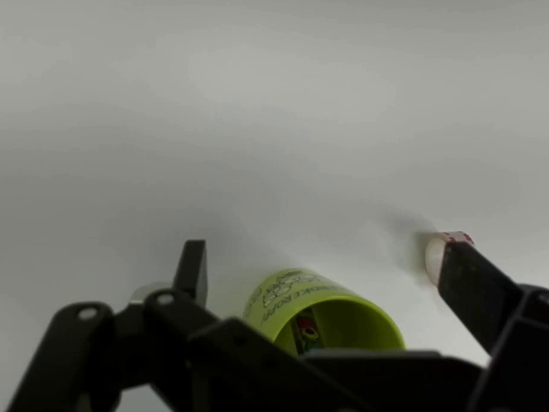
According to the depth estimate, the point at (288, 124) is 13.2 inches from the camera.
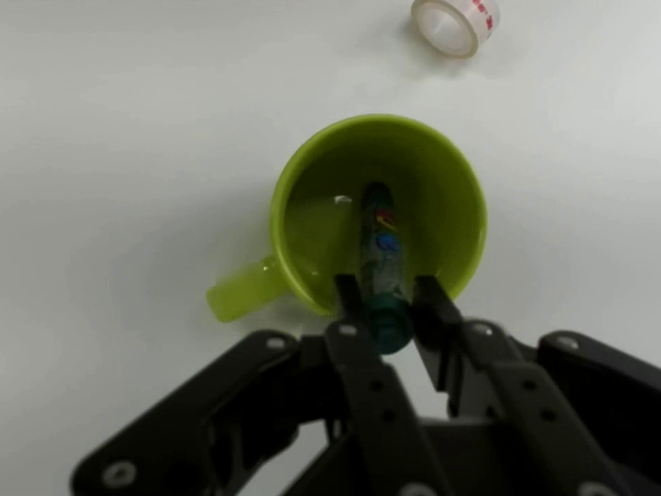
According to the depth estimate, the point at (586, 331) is 12.1 inches from the camera.
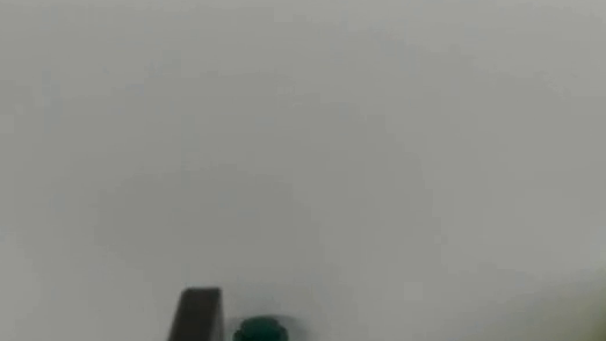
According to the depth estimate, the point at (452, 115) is 11.9 inches from the camera.
